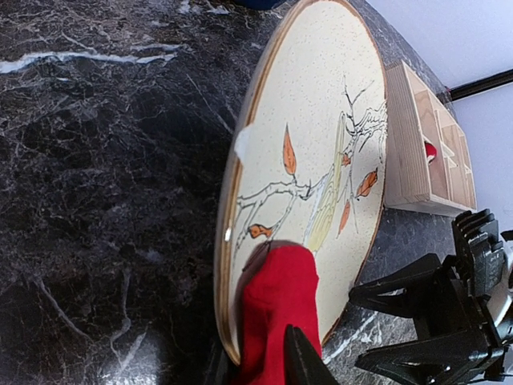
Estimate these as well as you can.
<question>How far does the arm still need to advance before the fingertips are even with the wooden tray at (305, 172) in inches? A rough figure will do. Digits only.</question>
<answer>2</answer>
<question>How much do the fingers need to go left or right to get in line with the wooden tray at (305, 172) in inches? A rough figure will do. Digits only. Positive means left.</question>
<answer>-1</answer>
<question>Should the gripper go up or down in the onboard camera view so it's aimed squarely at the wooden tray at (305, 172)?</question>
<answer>up</answer>
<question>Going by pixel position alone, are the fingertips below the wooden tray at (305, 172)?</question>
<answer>yes</answer>
